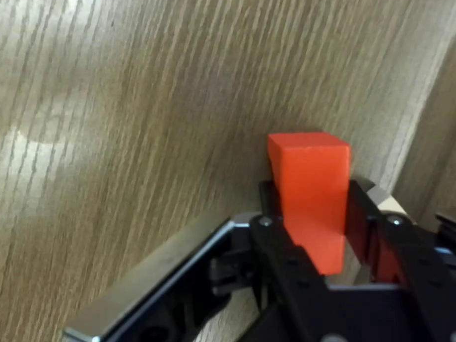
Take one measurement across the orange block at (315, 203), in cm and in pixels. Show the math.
Physical size ≈ 2.9 cm
Edge pixels: (281, 203), (346, 203)
Size in the image = 346 − 281 = 65 px
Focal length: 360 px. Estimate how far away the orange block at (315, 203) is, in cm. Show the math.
Distance from the camera = focal length × physical size / size in the image = 360 × 2.9 / 65 = 16.1 cm
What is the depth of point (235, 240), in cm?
12.8
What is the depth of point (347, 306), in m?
0.09
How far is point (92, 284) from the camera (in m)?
0.18
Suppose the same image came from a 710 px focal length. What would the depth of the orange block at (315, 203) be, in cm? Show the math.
Distance from the camera = focal length × physical size / size in the image = 710 × 2.9 / 65 = 31.7 cm
